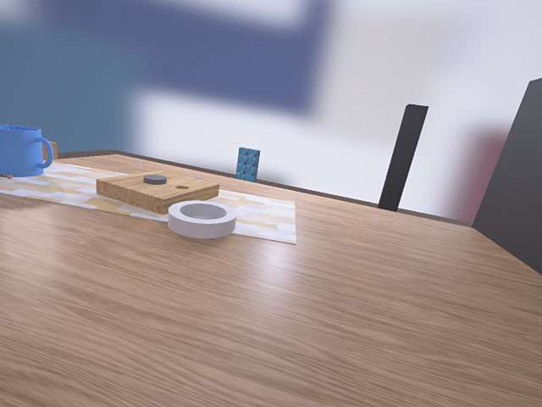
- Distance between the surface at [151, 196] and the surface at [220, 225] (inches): 5.8 inches
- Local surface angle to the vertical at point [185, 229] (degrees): 0°
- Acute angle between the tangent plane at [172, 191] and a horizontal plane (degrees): 2°
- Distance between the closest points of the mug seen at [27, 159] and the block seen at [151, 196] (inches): 5.5 inches
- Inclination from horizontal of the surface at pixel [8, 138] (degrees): 89°
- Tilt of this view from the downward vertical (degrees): 74°
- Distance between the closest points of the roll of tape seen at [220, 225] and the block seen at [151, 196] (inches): 0.7 inches
